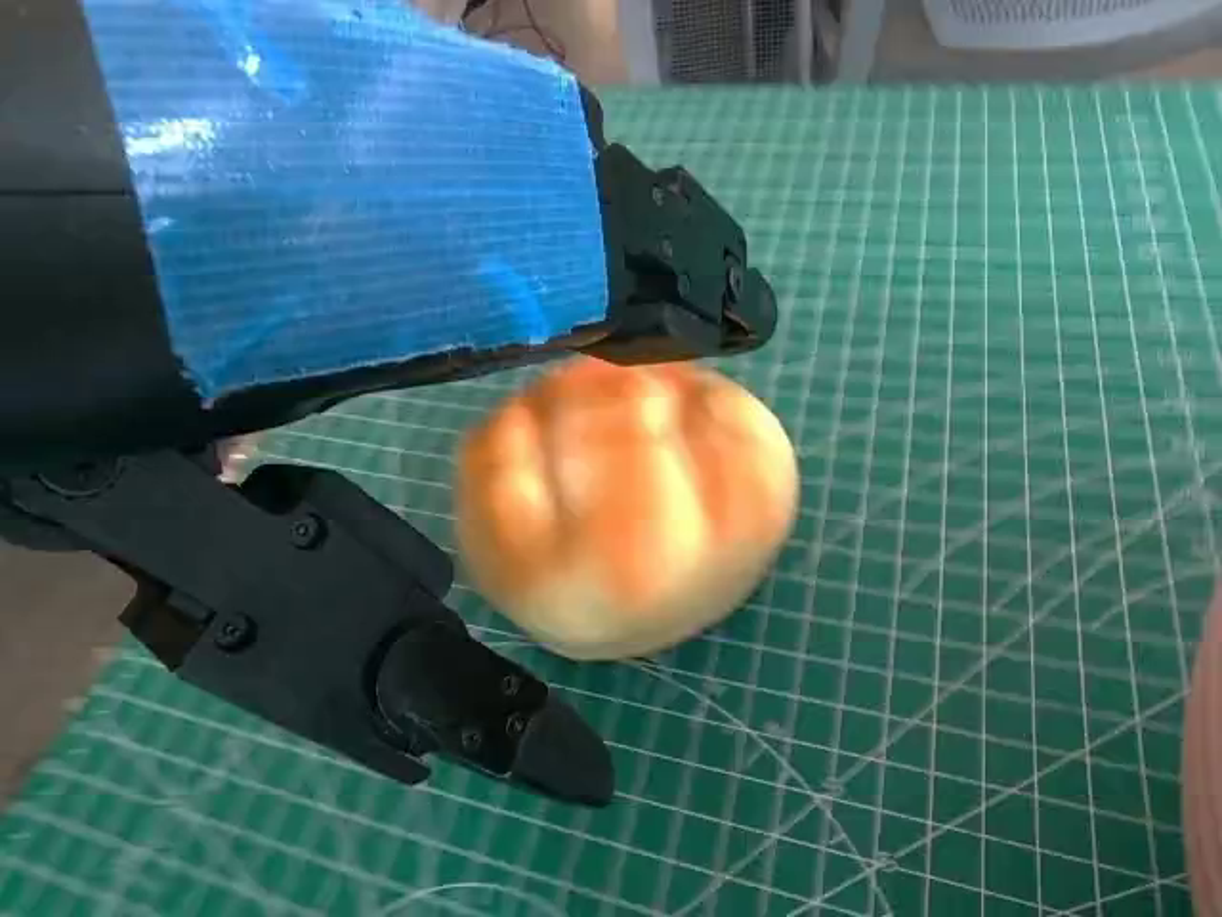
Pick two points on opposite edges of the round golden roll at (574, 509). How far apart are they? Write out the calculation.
Physical span ≈ 7.3 cm
Edges: (453, 509), (797, 509)
Apparent span = 797 - 453 = 344 px
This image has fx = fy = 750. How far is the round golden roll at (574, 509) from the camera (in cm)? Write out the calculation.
Distance = focal length × physical span / apparent span = 750 × 7.3 / 344 = 15.9 cm
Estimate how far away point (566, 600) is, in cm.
14.6
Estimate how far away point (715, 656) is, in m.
0.17
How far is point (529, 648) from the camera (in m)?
0.18
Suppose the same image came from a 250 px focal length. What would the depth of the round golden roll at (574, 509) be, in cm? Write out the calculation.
Distance = focal length × physical span / apparent span = 250 × 7.3 / 344 = 5.3 cm
